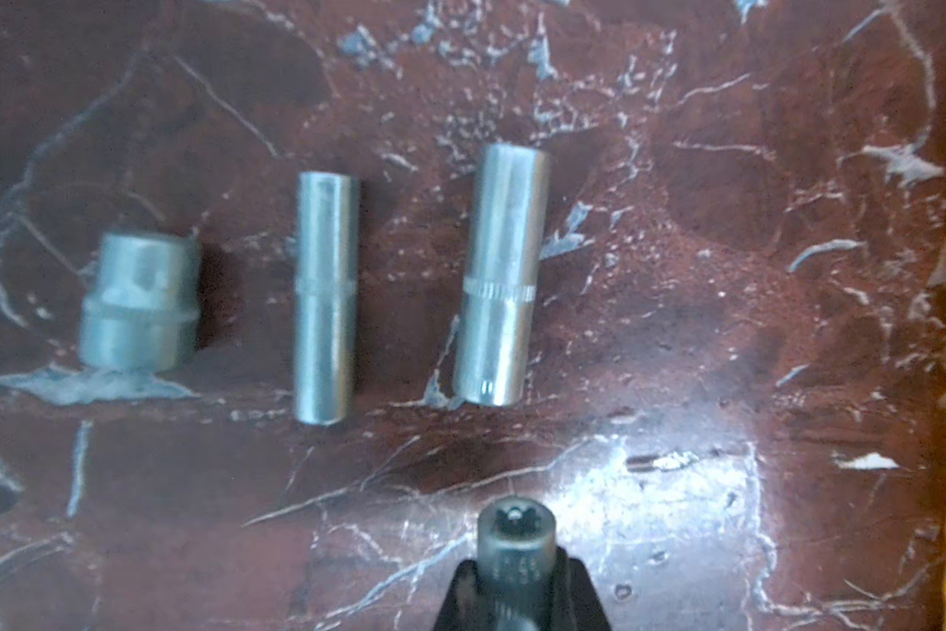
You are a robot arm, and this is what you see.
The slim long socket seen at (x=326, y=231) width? 1.1 cm
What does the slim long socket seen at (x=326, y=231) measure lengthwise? 4.6 cm
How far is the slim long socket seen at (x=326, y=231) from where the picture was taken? 9.7 cm
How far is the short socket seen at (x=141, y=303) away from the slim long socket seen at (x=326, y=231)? 3.5 cm
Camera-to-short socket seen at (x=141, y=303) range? 9.2 cm
